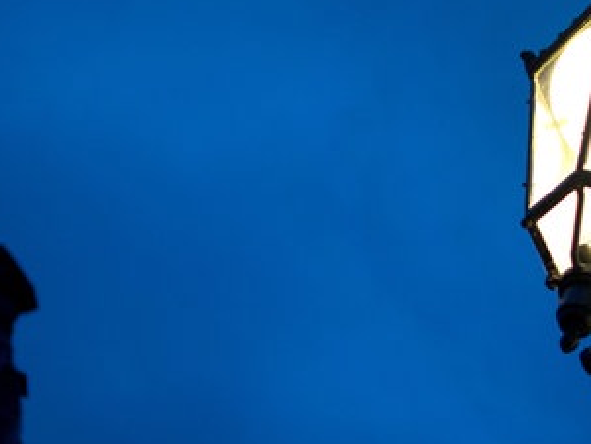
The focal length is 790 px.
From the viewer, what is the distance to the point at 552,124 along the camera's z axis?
3579 mm

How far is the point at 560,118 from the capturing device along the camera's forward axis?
140 inches

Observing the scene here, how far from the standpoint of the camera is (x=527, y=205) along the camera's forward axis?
3.54 metres

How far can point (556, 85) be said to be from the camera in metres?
3.65

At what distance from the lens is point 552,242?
340 cm

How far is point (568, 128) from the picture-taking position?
11.5 feet

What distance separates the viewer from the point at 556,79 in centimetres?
366

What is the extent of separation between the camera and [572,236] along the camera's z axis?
3247 mm

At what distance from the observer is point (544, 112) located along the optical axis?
3654 mm
